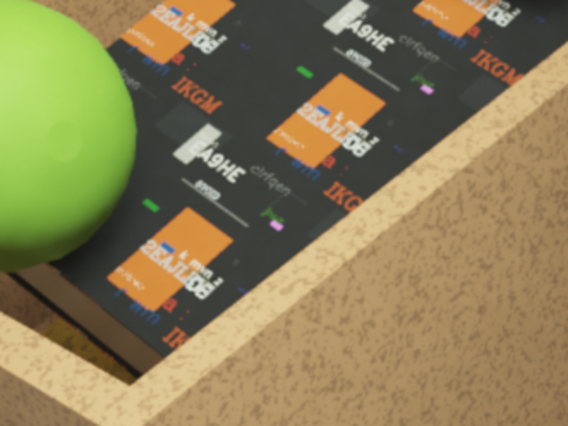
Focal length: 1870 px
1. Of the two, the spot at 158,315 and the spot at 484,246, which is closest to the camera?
spot at 484,246
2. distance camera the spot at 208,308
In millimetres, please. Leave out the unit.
524
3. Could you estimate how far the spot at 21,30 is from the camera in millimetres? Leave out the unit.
498
